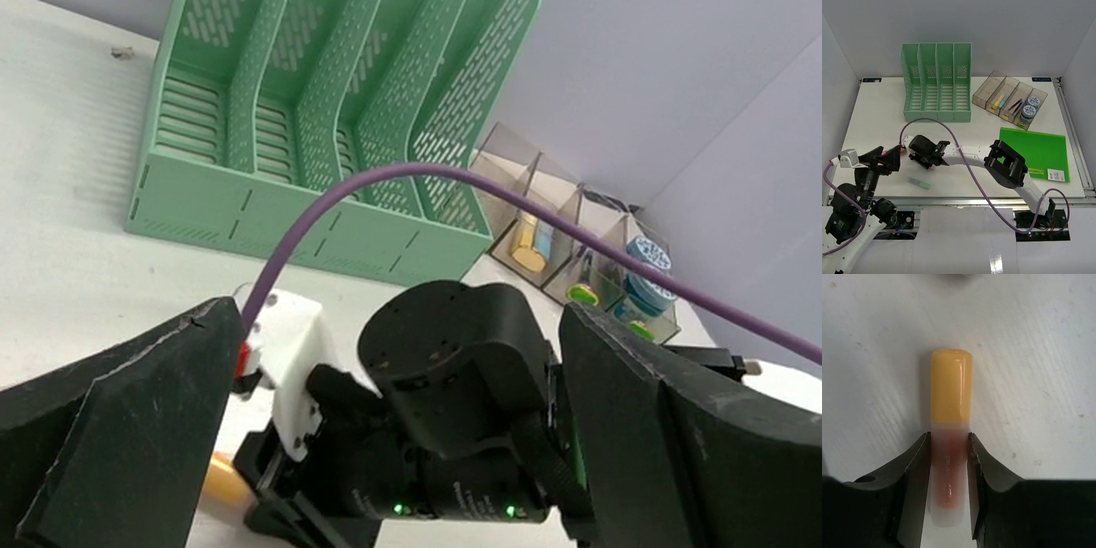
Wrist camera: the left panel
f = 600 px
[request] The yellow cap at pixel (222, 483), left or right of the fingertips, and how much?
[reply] Left 0.121 metres
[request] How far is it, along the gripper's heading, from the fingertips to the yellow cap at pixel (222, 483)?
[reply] About 0.041 metres
